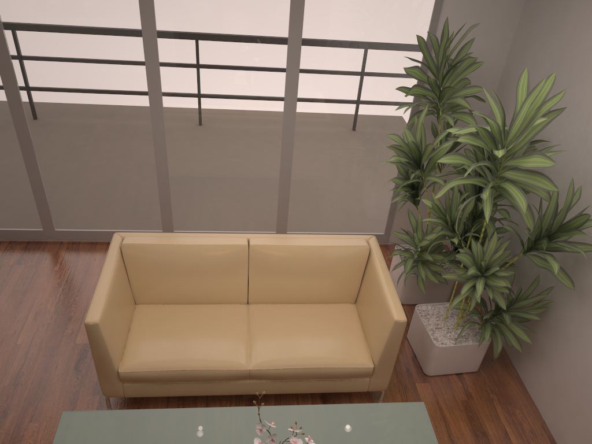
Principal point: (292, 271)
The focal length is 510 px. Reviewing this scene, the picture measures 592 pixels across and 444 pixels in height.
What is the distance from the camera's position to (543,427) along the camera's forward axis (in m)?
3.35

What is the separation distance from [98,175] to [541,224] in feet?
10.9

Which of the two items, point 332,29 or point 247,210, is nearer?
point 332,29

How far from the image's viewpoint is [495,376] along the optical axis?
3673mm

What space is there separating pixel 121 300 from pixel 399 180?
2.14 meters

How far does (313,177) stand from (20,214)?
8.25ft

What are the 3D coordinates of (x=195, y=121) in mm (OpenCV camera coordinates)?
(-751, -1171, 3970)

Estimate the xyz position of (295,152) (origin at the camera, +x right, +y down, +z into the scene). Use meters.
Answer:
(0.03, -0.98, 4.21)

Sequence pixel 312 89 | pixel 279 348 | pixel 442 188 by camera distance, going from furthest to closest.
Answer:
pixel 312 89
pixel 279 348
pixel 442 188

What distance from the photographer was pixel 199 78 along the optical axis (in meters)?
3.78

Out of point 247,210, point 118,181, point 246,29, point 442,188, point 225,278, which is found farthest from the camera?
point 247,210

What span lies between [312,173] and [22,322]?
2545 mm

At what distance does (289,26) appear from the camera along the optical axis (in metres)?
3.60

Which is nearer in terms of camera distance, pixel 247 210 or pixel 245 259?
pixel 245 259

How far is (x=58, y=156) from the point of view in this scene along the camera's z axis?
4056mm

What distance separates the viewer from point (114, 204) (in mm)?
4367

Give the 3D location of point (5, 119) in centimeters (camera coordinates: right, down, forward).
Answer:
(-216, -114, 384)

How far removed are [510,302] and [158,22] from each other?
3.01 meters

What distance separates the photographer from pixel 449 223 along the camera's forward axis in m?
3.04

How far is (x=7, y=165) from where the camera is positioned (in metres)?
4.07

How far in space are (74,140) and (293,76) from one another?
1775 millimetres

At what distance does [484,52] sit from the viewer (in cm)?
384

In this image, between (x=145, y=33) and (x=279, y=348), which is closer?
(x=279, y=348)
